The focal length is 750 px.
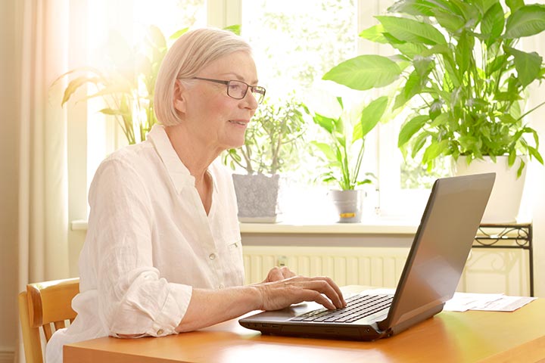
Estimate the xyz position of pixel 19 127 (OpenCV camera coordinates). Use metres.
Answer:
(-1.18, -0.25, 3.49)

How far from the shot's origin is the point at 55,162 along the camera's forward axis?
3395 mm

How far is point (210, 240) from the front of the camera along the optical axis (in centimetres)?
165

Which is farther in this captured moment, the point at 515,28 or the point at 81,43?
the point at 81,43

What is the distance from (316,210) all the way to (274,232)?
35 cm

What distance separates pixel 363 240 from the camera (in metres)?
3.32

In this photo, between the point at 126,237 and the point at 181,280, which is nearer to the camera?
the point at 126,237

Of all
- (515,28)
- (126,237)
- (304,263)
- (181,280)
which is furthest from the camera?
(304,263)

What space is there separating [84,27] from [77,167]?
66 cm

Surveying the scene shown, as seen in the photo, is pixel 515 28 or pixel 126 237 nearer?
pixel 126 237

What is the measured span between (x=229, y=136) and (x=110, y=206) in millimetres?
389

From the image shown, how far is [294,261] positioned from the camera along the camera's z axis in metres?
3.27

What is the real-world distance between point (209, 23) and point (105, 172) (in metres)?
2.36

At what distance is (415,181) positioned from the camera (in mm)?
3562

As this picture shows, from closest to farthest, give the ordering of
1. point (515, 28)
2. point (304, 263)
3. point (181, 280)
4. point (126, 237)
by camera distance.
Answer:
point (126, 237), point (181, 280), point (515, 28), point (304, 263)

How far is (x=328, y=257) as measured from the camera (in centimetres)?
325

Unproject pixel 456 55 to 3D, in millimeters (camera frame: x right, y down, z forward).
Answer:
(664, -456, 2719)

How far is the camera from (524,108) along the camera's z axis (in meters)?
3.05

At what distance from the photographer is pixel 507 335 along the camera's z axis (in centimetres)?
126

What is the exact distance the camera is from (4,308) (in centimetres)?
358

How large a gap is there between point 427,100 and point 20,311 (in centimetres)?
228

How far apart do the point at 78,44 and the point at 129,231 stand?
92.0 inches

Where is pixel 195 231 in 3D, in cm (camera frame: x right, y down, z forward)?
(-17, 11, 163)
